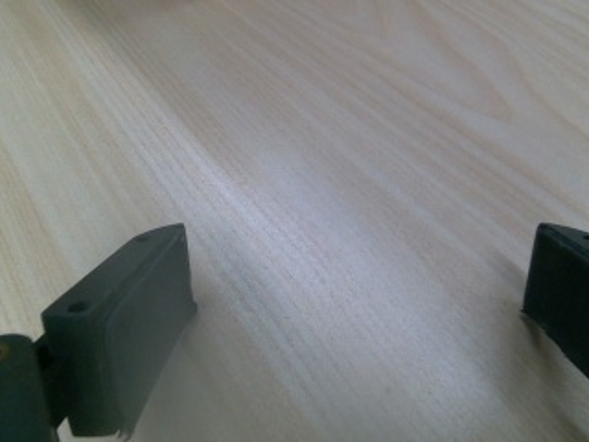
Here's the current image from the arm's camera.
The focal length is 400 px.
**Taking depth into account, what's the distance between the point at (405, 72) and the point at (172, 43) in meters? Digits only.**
0.085

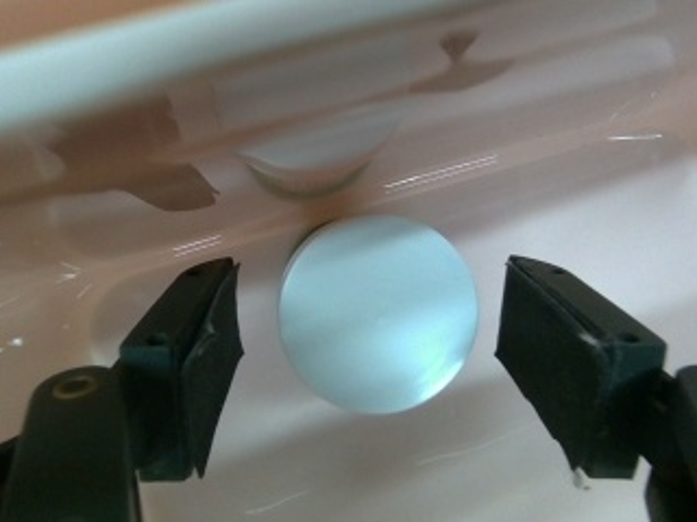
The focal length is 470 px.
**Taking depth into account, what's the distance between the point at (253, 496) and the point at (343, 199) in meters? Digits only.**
0.098

